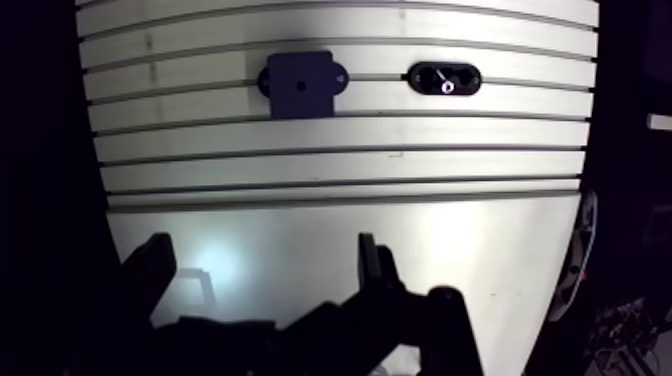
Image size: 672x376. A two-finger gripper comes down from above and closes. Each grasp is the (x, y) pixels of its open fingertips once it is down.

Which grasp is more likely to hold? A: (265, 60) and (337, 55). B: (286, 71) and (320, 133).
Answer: A

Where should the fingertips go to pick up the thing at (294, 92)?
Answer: [[266, 85], [339, 80]]

